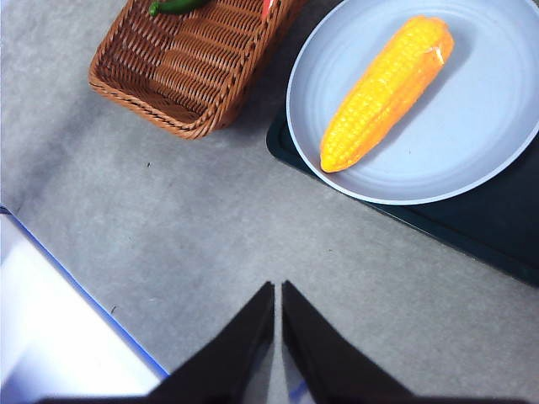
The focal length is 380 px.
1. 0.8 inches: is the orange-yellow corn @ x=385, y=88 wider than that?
Yes.
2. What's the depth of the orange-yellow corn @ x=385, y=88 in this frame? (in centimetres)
I'd say 28 centimetres.
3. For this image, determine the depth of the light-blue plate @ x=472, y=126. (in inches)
Close to 11 inches.
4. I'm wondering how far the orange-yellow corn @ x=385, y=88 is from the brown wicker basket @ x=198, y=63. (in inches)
Roughly 9 inches.
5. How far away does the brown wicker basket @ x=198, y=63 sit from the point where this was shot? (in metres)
The brown wicker basket @ x=198, y=63 sits about 0.41 metres away.
